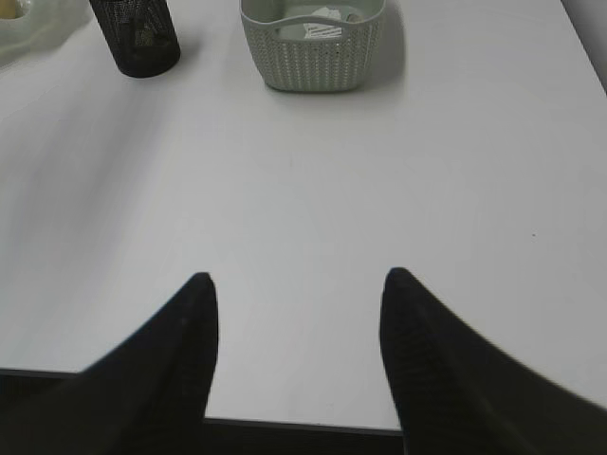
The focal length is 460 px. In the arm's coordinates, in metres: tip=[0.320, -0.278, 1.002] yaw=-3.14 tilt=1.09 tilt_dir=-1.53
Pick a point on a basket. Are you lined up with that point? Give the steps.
Basket: at (313, 52)
Going straight down, the gripper lands: below the image
Gap right in the image ≈ 0.007 m
Gap up in the image ≈ 0.359 m
Image right, in the arm's axes = (cos(yaw), sin(yaw)) = (cos(-3.14), sin(-3.14)) = (-1.000, -0.002)
Image up, in the arm's axes = (-sin(yaw), cos(yaw)) = (0.002, -1.000)
Move = gap right × image right + gap up × image up = 0.007 × (-1.000, -0.002) + 0.359 × (0.002, -1.000) = (-0.006, -0.359) m
Goal = tip + move = (0.320, -0.278) + (-0.006, -0.359) = (0.314, -0.637) m
Distance to move = √((-0.006)² + (-0.359)²) = 0.359 m
Lined up (within 0.02 m)? 0.359 ≥ 0.02, so no
